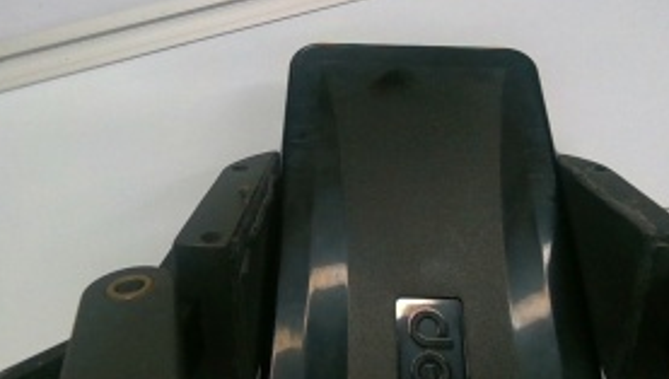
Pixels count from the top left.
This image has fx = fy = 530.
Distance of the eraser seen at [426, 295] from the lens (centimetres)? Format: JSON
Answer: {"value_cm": 7.8}
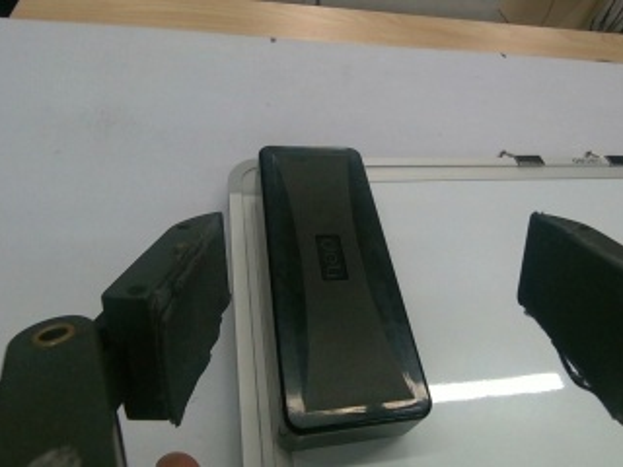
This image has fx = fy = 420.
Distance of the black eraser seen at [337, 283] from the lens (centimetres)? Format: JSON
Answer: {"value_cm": 15.8}
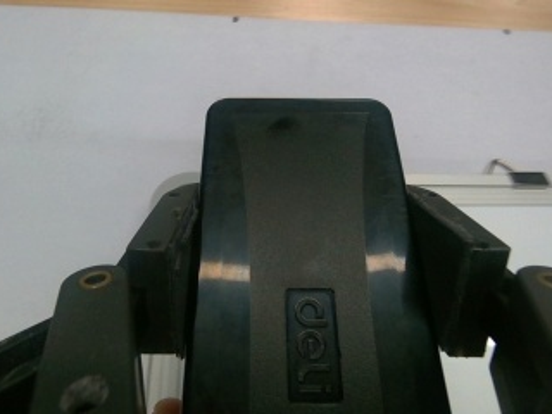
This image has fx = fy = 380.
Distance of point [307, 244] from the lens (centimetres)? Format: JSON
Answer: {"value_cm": 8.3}
